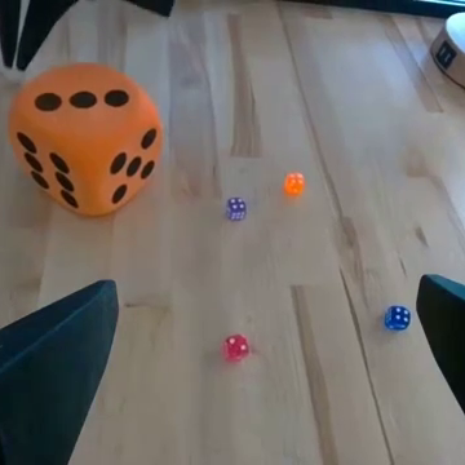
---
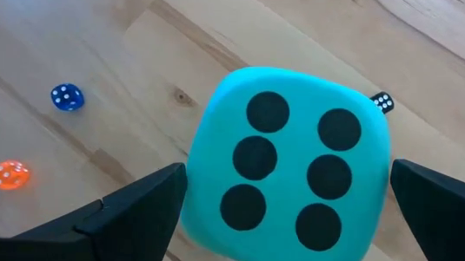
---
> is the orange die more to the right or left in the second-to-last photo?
left
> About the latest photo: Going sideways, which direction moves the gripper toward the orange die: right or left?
left
